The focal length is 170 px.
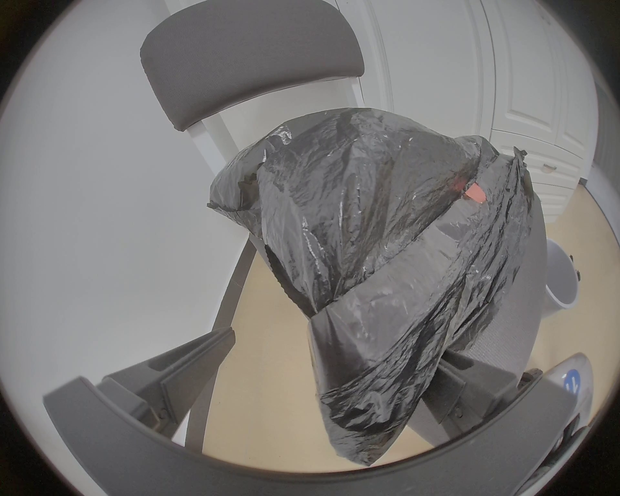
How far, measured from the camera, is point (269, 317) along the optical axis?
0.61m

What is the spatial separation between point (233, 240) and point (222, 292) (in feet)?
0.78

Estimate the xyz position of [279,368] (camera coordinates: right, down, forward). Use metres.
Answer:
(-0.101, 0.402, 0.479)

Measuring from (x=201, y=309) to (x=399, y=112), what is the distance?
868 mm

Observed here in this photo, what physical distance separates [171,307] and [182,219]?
0.948 feet

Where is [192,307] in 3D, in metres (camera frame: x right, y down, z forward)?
(-0.404, 0.203, 0.485)

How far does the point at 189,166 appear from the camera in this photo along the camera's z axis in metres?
0.49

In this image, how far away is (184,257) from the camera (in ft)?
1.57

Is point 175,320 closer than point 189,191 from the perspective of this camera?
Yes

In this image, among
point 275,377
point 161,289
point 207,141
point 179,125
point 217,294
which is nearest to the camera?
point 179,125

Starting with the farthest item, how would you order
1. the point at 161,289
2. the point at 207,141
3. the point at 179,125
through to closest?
the point at 161,289, the point at 207,141, the point at 179,125

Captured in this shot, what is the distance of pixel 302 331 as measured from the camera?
539 millimetres

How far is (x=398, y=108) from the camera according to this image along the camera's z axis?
31.9cm

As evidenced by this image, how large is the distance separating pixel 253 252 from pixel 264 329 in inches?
16.24

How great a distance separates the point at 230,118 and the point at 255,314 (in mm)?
698

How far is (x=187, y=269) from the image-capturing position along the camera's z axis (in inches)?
19.23

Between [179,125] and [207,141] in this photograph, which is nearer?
[179,125]

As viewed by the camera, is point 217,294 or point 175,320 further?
point 217,294

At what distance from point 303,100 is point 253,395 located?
0.90 meters

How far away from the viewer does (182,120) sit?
0.15 metres

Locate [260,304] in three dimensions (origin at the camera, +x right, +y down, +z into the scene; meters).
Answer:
(-0.208, 0.234, 0.663)

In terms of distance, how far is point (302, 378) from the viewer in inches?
17.44

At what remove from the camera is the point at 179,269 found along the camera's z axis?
457mm
